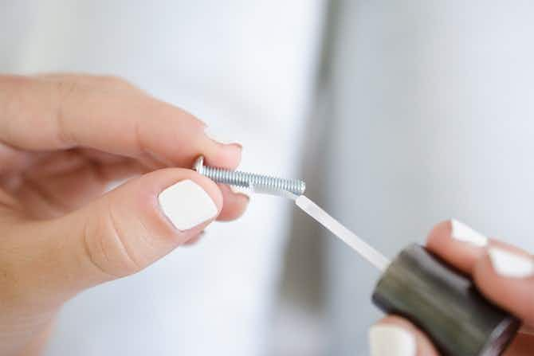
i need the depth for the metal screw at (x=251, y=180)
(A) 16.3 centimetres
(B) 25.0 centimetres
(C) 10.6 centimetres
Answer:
A
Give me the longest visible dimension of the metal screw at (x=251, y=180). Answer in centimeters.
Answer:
2.7 centimetres
